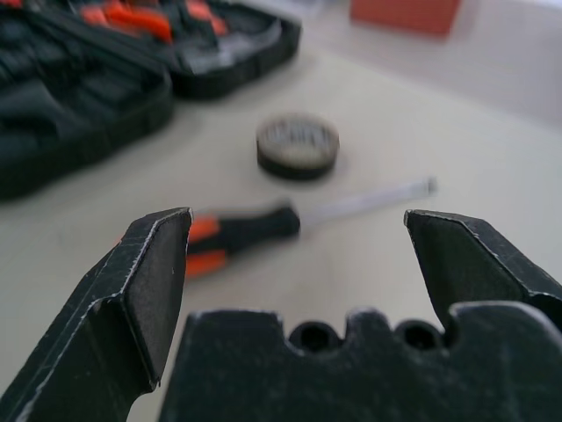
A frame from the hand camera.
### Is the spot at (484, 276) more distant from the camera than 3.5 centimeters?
Yes.

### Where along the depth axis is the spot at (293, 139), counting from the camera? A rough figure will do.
22 centimeters.

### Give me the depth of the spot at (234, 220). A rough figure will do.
17 centimeters.

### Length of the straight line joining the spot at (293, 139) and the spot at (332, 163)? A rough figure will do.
3 centimeters.

